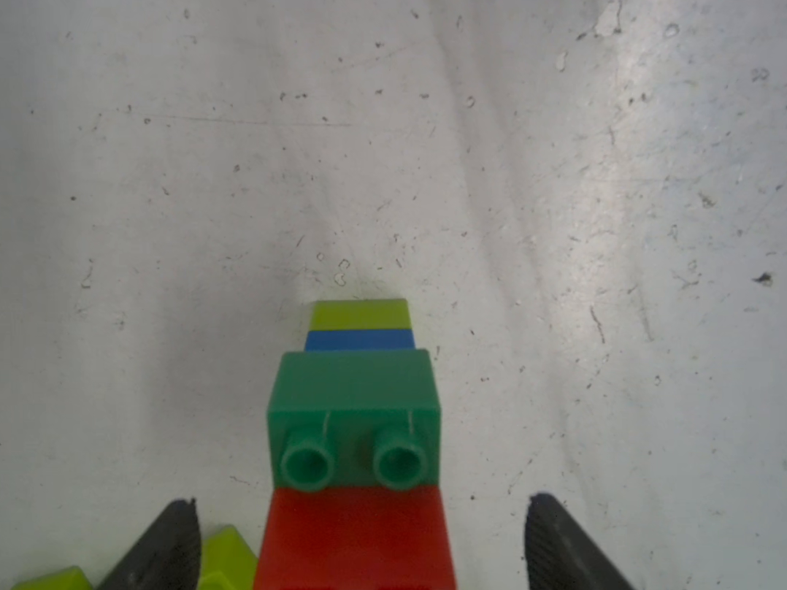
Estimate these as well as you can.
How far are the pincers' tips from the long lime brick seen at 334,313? 6.5 centimetres
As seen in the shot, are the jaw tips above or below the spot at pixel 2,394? below
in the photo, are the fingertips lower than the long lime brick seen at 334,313 yes
